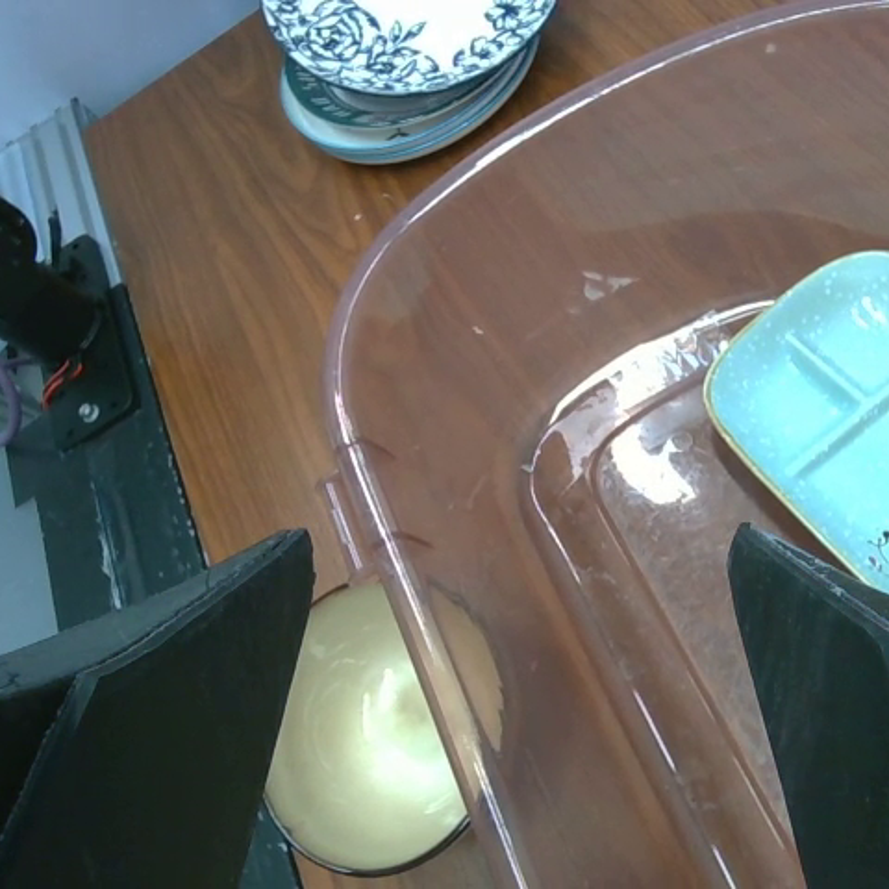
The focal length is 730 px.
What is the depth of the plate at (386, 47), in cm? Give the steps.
Real size ≈ 16.8 cm
Edge pixels: (284, 47), (523, 47)
Apparent size = 523 - 284 = 239 px
Distance = focal length * real size / apparent size = 730 * 16.8 / 239 = 51.3 cm
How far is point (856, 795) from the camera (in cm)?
9.3
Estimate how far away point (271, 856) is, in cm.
38.2
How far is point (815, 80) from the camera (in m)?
0.301
